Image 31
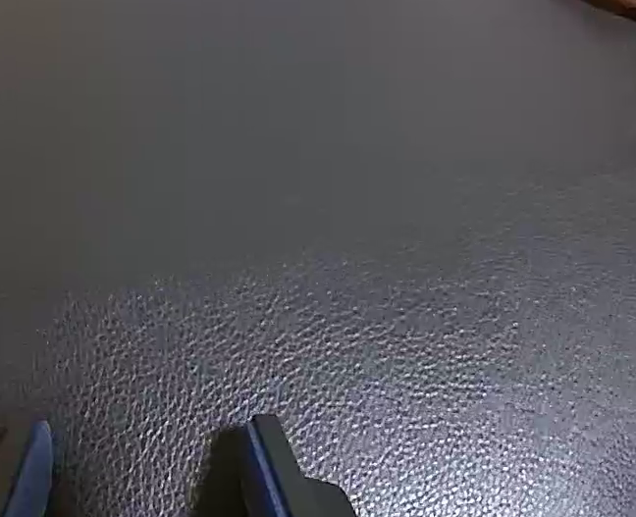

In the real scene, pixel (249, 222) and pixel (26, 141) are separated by 7.5 centimetres, point to point.
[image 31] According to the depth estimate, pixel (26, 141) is 17.0 centimetres from the camera.
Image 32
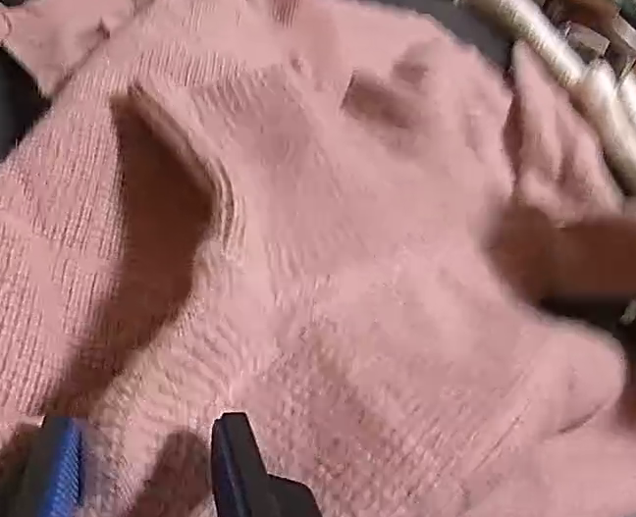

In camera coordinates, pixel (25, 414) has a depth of 11.8 centimetres.
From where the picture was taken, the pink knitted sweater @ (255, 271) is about 15.1 centimetres away.
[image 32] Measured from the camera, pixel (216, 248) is 14.6 centimetres away.
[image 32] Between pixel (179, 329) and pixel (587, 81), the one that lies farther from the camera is pixel (587, 81).
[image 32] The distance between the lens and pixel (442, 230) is 22.3 centimetres.
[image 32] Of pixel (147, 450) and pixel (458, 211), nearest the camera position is pixel (147, 450).
